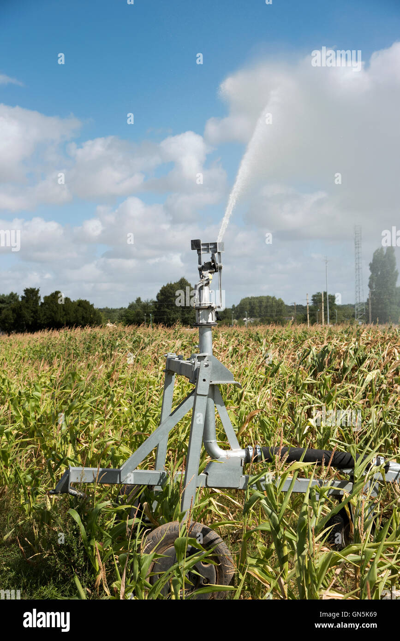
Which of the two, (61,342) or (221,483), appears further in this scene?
(61,342)

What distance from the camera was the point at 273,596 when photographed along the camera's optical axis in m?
2.33

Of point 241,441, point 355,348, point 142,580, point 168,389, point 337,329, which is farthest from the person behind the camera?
point 337,329

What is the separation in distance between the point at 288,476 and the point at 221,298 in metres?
1.29

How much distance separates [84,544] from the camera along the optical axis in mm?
2641

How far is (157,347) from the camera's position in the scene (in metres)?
8.75

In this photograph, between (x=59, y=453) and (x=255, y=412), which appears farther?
(x=59, y=453)

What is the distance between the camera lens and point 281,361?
6238 mm

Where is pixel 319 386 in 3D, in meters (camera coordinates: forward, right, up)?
(5.54, 1.60, -0.89)

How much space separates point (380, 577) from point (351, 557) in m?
0.31

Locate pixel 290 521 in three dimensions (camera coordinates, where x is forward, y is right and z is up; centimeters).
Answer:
(331, 72, -161)

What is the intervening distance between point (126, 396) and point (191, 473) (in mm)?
3070

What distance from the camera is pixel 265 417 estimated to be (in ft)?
12.9

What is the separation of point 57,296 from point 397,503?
39493mm

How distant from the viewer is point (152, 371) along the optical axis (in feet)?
20.0

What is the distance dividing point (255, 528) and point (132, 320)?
124 feet

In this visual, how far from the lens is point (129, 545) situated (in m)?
2.44

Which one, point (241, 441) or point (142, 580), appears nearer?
point (142, 580)

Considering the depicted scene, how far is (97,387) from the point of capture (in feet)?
17.9

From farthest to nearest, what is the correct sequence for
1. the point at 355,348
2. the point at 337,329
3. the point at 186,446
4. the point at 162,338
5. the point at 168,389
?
the point at 337,329 → the point at 162,338 → the point at 355,348 → the point at 186,446 → the point at 168,389

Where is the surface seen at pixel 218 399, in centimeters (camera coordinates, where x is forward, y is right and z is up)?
(259, 12, -49)

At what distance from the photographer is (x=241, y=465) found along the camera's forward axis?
2.57 meters

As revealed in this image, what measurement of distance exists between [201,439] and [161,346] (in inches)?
254
